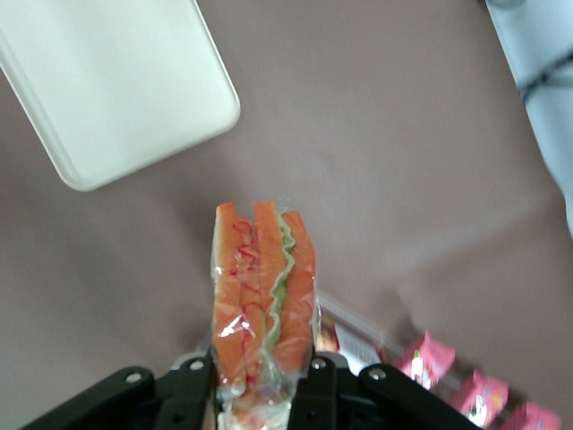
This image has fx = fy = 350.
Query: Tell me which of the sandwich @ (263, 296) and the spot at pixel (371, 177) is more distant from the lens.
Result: The spot at pixel (371, 177)
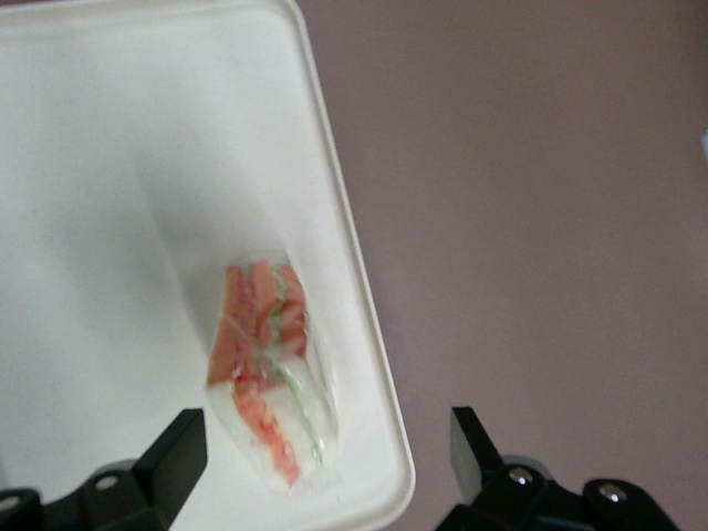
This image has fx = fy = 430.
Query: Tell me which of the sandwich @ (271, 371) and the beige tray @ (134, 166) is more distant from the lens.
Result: The beige tray
